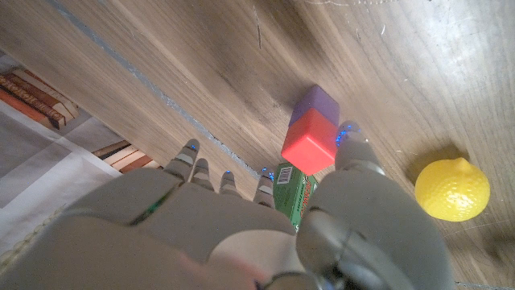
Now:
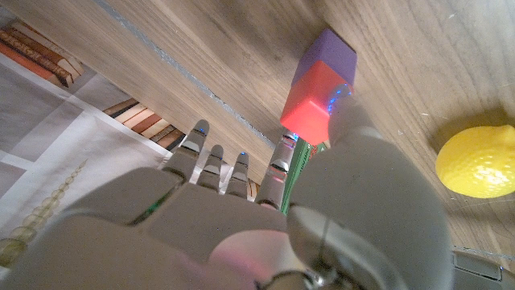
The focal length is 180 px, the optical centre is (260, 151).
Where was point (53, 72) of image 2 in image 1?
[46, 114]
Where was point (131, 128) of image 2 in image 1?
[119, 170]
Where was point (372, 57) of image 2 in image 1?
[353, 106]
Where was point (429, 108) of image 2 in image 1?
[401, 146]
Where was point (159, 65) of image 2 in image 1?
[162, 110]
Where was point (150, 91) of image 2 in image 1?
[146, 133]
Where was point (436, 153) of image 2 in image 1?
[413, 184]
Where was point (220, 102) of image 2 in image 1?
[218, 143]
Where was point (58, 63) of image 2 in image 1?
[53, 106]
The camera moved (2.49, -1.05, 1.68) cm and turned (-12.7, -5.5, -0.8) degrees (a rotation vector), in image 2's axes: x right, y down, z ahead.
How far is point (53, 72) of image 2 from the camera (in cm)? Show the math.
In image 1: (46, 114)
Lens distortion: small, but non-square pixels can throw off triangulation
Depth ≈ 39.8 cm
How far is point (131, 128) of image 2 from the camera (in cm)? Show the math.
In image 1: (119, 170)
Lens distortion: small
With the camera's turn undone = (119, 170) rotated by (12.7, 5.5, 0.8) degrees = (145, 128)
Parallax in x = 145 - 131 = 14 px
Pixels from centre = 145 - 260 = -115 px
Depth = (focal length * move right - pixels from centre * move ahead) / parallax = (180 * 2.49 - (-115) * 1.68) / 14 = (448.2 - (-193.2)) / 14 = 641.4 / 14 = 45.8 cm
